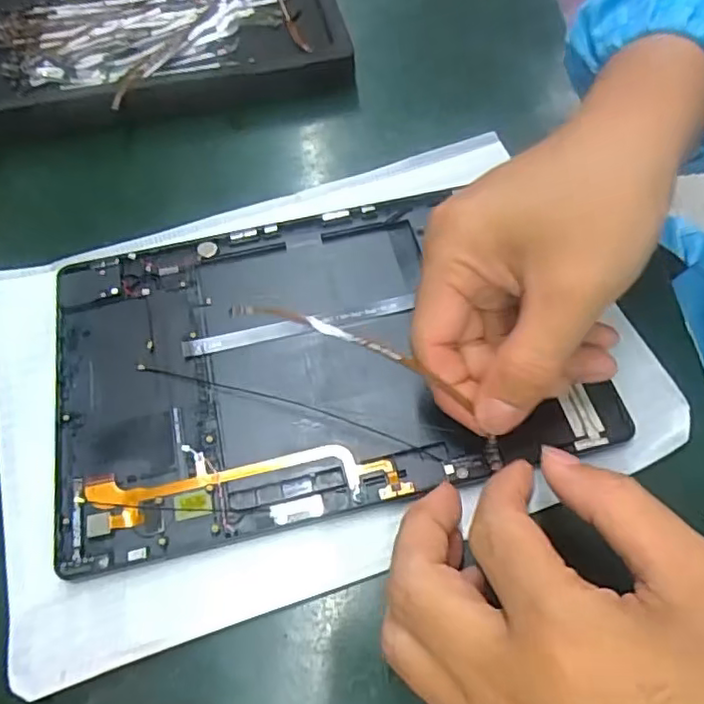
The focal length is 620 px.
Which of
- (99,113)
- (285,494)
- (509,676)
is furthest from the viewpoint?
(99,113)

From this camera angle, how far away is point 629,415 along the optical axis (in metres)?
0.261

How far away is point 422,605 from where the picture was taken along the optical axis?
0.183m

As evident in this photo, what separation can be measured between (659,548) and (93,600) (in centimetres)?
19.5

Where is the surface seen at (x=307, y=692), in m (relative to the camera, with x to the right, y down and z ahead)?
(-0.016, 0.119, 0.217)

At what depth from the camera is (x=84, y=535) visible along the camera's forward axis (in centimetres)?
24.1

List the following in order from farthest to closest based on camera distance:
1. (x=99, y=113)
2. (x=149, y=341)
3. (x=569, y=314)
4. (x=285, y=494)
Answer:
(x=99, y=113), (x=149, y=341), (x=285, y=494), (x=569, y=314)

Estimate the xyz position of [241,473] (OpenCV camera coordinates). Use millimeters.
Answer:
(-45, 50, 254)

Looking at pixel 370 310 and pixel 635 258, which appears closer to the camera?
pixel 635 258

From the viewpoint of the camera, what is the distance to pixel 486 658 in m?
0.171

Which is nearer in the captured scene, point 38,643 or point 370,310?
point 38,643

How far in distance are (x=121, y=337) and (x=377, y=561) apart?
0.511 feet

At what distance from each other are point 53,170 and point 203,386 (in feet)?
0.570

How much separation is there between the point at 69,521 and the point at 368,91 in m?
0.295

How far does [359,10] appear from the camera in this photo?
440mm

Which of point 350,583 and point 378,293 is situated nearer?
point 350,583

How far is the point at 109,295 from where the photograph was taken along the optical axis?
30.1cm

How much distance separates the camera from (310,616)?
0.748 ft

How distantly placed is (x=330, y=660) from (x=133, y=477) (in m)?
0.107

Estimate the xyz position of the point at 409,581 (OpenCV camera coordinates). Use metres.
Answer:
(0.017, 0.069, 0.187)

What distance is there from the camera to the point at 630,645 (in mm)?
153

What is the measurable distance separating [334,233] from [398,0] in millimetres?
236

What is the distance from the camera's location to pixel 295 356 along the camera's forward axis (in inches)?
11.08
